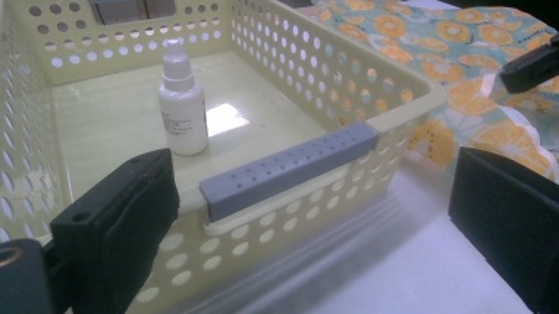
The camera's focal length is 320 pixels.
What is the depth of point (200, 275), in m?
0.155
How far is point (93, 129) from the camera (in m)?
0.264
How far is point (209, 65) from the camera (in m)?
0.360
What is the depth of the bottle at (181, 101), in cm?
23.0
